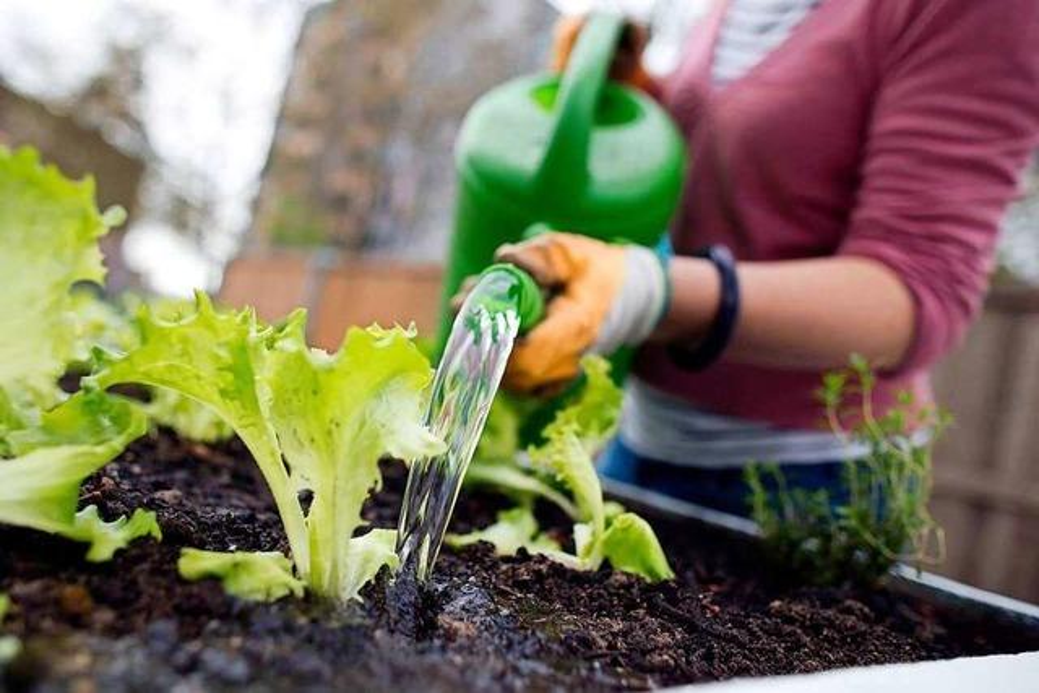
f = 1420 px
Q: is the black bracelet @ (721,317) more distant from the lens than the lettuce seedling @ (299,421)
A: Yes.
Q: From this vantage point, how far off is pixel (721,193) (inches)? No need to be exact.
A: 41 inches.
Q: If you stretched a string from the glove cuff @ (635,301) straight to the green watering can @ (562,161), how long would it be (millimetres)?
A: 106 millimetres.
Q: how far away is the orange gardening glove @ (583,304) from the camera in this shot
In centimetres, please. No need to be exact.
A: 82 centimetres.
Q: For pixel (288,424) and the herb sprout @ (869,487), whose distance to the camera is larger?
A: The herb sprout @ (869,487).
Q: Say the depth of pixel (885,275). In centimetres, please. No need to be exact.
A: 91 centimetres.
